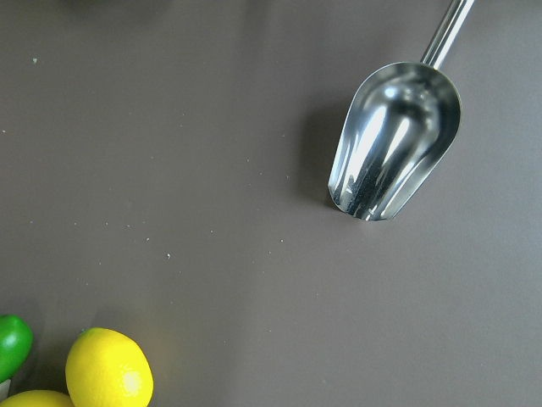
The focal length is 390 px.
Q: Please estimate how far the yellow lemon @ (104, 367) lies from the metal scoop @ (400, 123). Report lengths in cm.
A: 34 cm
